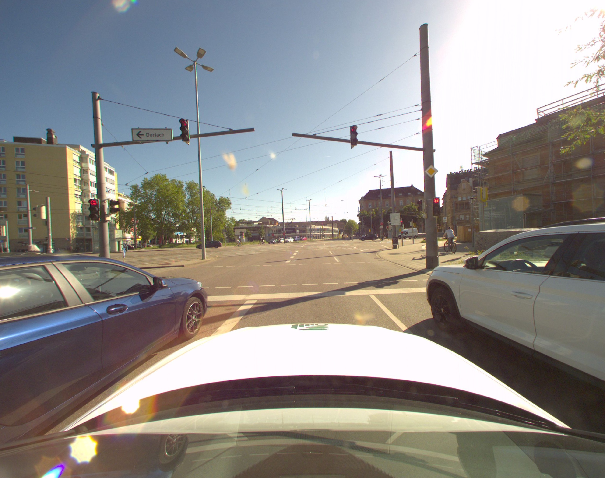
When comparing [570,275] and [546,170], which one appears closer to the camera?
[570,275]

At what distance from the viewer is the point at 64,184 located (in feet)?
159

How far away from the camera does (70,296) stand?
1.92m

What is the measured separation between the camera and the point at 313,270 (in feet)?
35.1

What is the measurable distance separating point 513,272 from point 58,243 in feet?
234

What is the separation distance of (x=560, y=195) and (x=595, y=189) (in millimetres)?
2623

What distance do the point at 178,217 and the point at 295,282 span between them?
64324mm

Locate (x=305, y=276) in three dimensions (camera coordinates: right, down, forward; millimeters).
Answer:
(-32, 1514, 8932)

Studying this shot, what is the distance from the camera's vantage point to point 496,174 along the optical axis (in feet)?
89.2

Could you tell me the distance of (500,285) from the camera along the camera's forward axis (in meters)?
2.54

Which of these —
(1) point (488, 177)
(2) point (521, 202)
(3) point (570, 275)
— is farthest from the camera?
(1) point (488, 177)

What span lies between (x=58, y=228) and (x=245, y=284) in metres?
64.8

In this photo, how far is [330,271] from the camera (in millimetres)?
10259

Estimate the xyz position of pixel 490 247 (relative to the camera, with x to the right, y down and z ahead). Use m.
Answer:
(2.32, 0.12, 2.85)

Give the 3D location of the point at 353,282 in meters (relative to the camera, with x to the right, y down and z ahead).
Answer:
(1.56, 1.48, 7.58)

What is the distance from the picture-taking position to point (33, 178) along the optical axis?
154 ft

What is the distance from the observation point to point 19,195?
1838 inches

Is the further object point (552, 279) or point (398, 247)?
point (398, 247)

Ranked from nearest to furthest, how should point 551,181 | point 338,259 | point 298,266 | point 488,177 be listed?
point 298,266, point 338,259, point 551,181, point 488,177

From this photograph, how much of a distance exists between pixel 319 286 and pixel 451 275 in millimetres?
4180

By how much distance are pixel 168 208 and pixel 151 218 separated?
42.4 feet

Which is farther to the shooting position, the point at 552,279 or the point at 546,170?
the point at 546,170

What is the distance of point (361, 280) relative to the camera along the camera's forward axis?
797 cm
